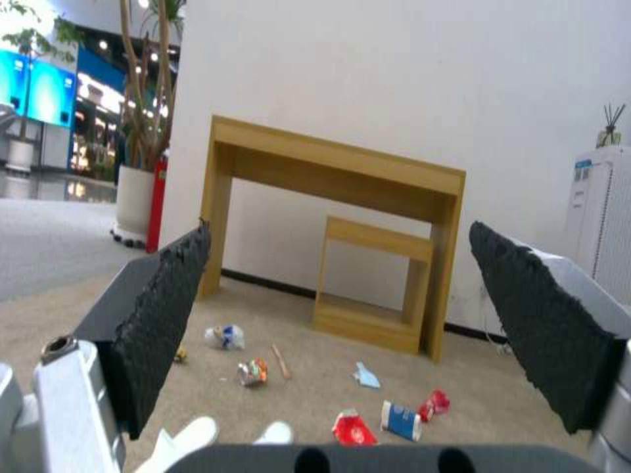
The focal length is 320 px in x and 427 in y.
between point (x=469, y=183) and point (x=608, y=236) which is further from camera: Point (x=469, y=183).
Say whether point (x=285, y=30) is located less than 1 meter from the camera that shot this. No.
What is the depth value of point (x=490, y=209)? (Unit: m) 2.17 meters.
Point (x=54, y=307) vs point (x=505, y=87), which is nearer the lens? Point (x=54, y=307).
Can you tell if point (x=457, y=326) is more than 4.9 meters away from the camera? No.
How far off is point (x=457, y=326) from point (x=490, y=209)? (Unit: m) 0.64 meters.
